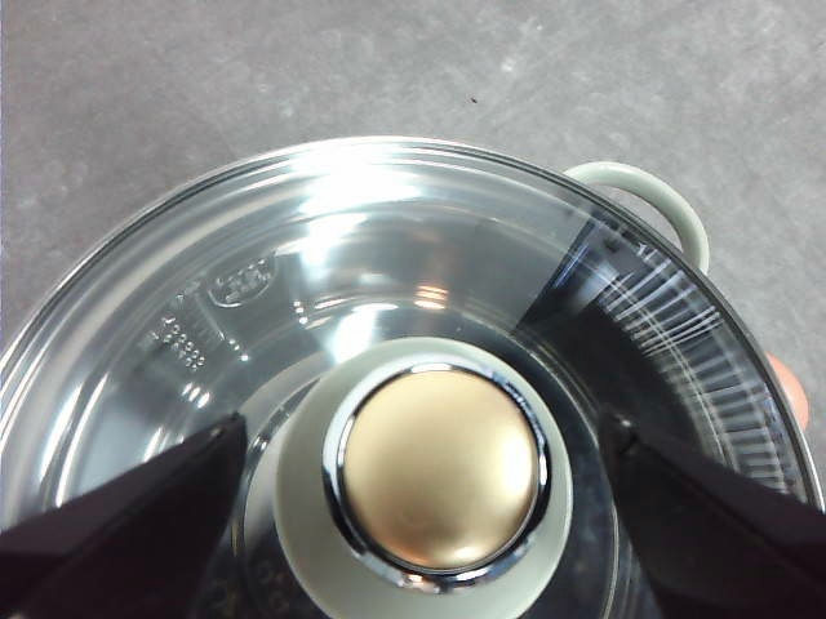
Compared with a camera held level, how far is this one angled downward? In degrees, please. roughly 68°
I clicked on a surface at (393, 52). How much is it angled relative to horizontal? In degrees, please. roughly 0°
